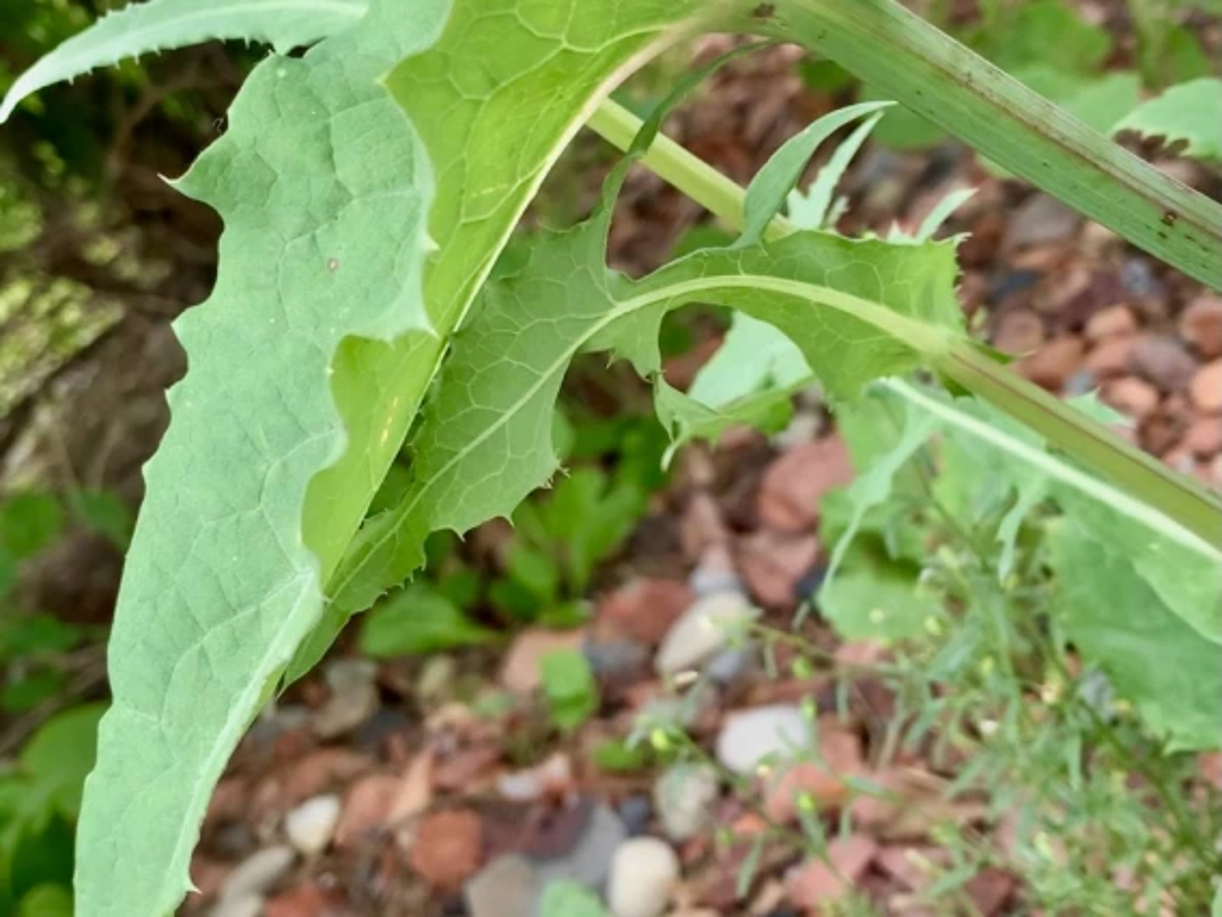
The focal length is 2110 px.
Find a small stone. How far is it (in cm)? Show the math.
Position in the image: (702, 631)
Endpoints: (657, 668), (745, 599)
Apparent size = sqrt((745 - 657)^2 + (668 - 599)^2) = 112 px
Real size ≈ 4.2 cm
Distance = focal length * real size / apparent size = 2110 * 4.2 / 112 = 79.1 cm
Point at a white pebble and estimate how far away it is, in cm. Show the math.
Position in the image: (762, 737)
Endpoints: (717, 752), (810, 724)
Apparent size = sqrt((810 - 717)^2 + (752 - 724)^2) = 97 px
Real size ≈ 3.3 cm
Distance = focal length * real size / apparent size = 2110 * 3.3 / 97 = 71.8 cm
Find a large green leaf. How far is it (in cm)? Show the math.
Position in the image: (627, 317)
Endpoints: (343, 571), (949, 244)
Apparent size = sqrt((949 - 343)^2 + (571 - 244)^2) = 689 px
Real size ≈ 13.4 cm
Distance = focal length * real size / apparent size = 2110 * 13.4 / 689 = 41.0 cm
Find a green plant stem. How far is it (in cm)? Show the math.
Position in the image: (680, 168)
Endpoints: (594, 113), (782, 235)
Apparent size = sqrt((782 - 594)^2 + (235 - 113)^2) = 224 px
Real size ≈ 4.5 cm
Distance = focal length * real size / apparent size = 2110 * 4.5 / 224 = 42.4 cm
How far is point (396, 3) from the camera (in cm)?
38.5
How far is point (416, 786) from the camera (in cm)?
78.9
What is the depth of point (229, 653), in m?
0.376
